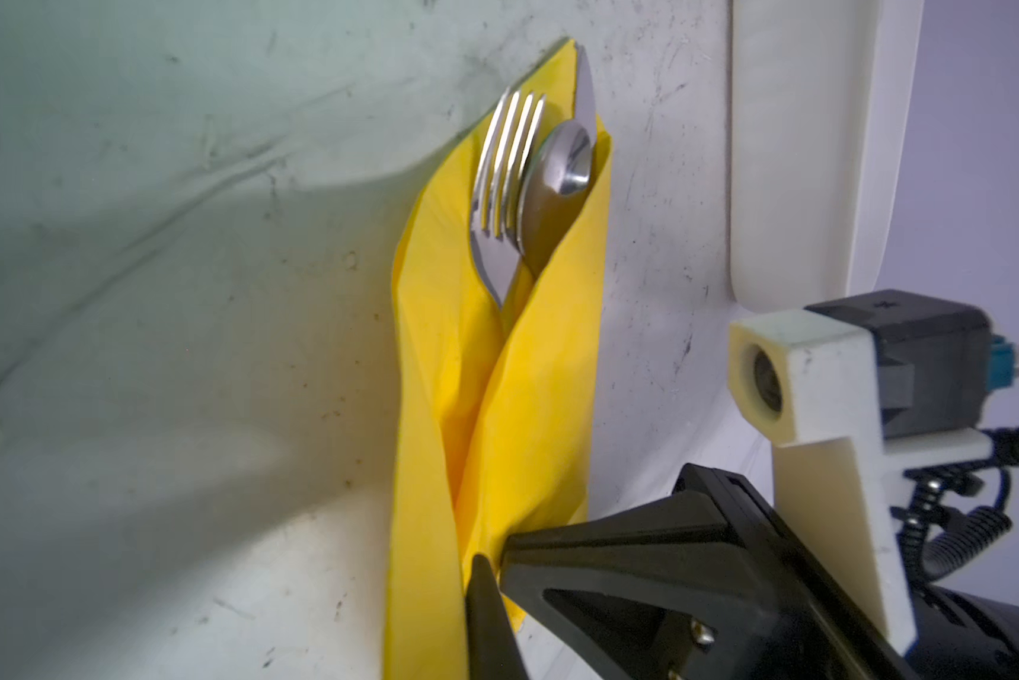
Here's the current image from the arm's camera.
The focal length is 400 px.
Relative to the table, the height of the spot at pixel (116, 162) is 0.0 centimeters.
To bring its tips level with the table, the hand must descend 4.0 centimeters.
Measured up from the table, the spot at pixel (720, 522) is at 6.2 centimeters.
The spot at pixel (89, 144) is 0.0 centimeters above the table.
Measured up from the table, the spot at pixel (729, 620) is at 7.5 centimeters.
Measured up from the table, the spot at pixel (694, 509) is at 5.3 centimeters.
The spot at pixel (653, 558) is 5.2 centimeters above the table.
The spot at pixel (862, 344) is 9.2 centimeters above the table.
